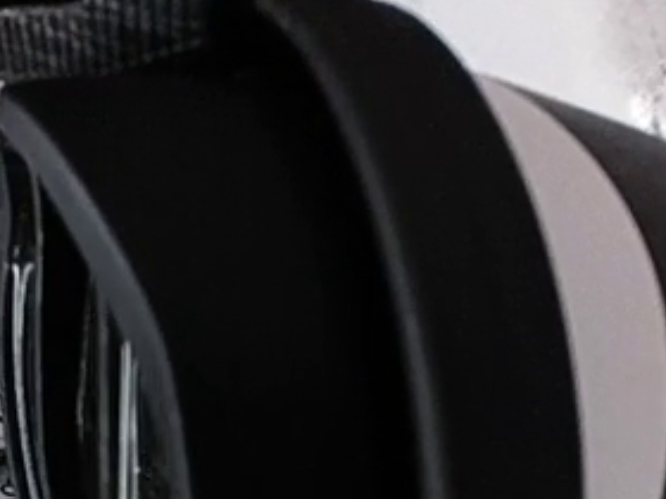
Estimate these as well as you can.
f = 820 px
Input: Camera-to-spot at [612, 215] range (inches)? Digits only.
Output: 2.6
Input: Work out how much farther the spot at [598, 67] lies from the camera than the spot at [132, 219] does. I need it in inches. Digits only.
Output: 4.4
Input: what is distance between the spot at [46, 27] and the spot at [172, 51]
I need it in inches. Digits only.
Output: 0.7
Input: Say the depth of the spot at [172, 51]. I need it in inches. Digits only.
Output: 3.0
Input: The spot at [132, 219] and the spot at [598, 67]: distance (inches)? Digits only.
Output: 5.4
